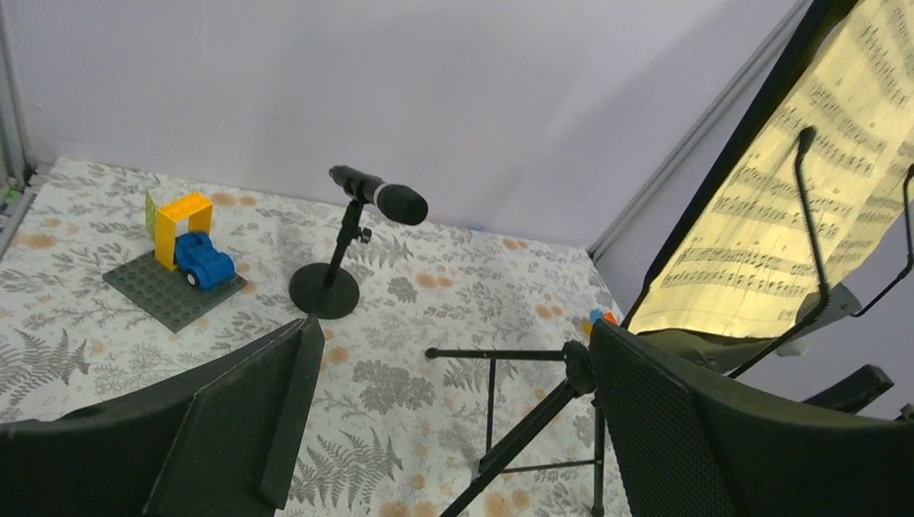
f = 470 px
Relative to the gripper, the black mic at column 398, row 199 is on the left.
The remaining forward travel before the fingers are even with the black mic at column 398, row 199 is 12 inches.
